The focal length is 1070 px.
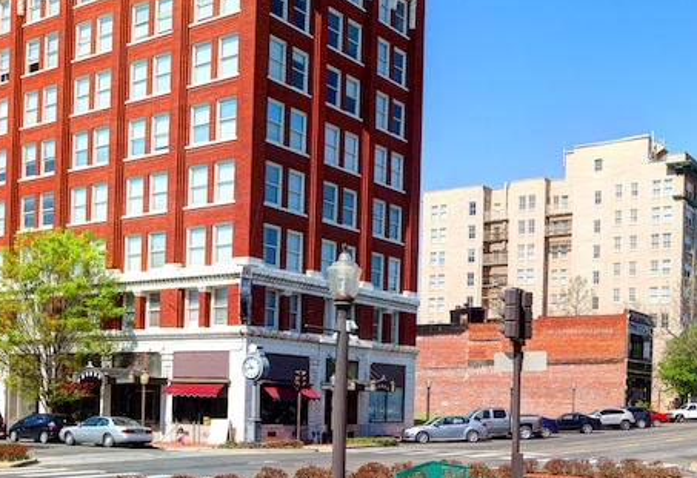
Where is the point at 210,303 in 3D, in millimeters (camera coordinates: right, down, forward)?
(-6543, 3049, 50867)

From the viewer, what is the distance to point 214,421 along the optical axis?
48.9m

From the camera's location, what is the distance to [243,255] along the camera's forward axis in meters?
49.4

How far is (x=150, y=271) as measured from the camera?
2089 inches

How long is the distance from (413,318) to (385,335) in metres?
2.32

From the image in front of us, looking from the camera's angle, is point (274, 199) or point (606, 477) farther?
point (274, 199)

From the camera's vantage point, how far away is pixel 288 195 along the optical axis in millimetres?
52105

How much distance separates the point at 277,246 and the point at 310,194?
11.5 feet

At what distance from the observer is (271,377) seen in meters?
50.0

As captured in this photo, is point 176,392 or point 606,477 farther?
point 176,392

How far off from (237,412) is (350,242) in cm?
1215

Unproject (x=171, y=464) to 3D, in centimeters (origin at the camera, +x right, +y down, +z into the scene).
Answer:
(-540, 691, 3300)

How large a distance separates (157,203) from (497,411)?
20.3 m

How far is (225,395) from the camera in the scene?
49.8m

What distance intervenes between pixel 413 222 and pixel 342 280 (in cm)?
4880

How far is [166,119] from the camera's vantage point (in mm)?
53445

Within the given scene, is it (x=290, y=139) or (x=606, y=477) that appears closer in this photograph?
(x=606, y=477)

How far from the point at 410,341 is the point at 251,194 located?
16409 mm

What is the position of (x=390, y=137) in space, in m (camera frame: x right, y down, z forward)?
(2.32, -5.68, 59.78)

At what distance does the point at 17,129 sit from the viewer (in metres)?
61.6

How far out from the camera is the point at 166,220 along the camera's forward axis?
52908 millimetres
